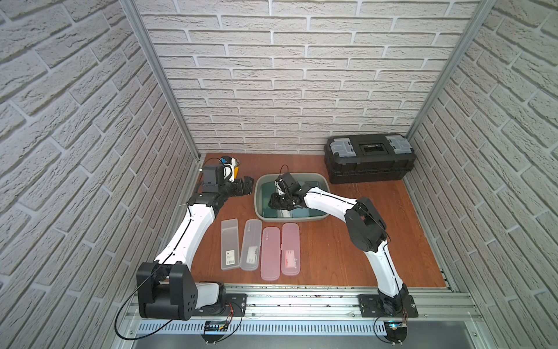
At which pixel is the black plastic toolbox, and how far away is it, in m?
(372, 159), 0.991 m
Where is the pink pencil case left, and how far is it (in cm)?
(270, 264), 84.1 cm
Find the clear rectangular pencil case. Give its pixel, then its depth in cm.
(230, 250), 86.0 cm
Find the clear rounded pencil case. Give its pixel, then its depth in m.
(251, 259), 0.845 m
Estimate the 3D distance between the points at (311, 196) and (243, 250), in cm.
39.6
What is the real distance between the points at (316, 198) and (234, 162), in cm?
32.8
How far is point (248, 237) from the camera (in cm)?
91.4
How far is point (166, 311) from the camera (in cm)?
41.3
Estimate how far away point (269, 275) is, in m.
0.809
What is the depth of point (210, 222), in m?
0.566
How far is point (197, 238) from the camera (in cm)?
50.6
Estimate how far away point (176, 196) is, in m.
1.065
